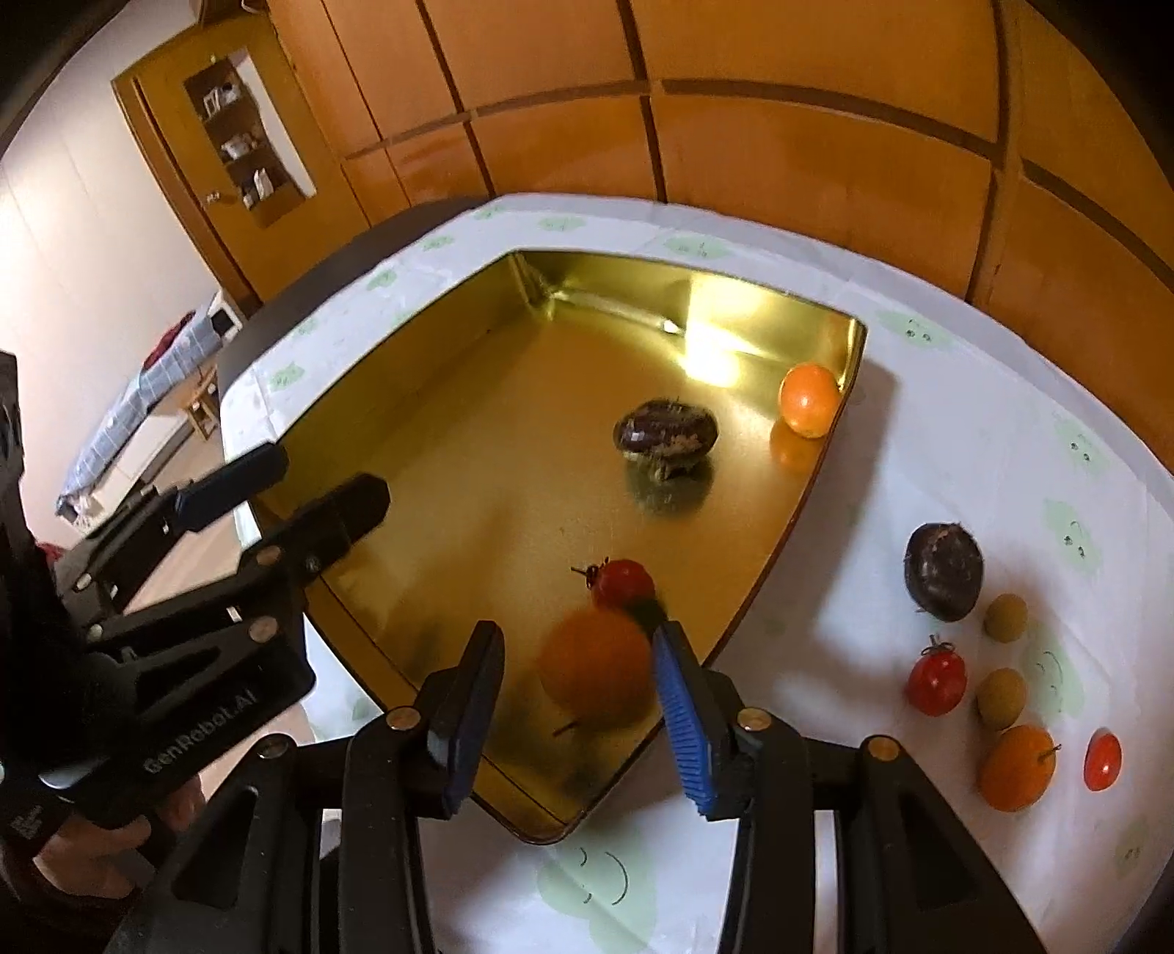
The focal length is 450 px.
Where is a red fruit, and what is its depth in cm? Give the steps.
Pixel: (617, 584)
Endpoints: (590, 590), (648, 573)
Size in the image = sqrt((648 - 590)^2 + (590 - 573)^2) = 60 px
True size: about 2.4 cm
Depth = focal length * true size / size in the image = 450 * 2.4 / 60 = 18.0 cm
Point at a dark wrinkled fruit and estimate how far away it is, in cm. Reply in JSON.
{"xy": [943, 558], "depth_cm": 14.9}
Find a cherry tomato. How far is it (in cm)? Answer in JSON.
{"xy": [935, 687], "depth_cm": 12.7}
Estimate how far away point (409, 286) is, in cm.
45.8
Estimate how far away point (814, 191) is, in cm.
31.6
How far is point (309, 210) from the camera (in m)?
1.745
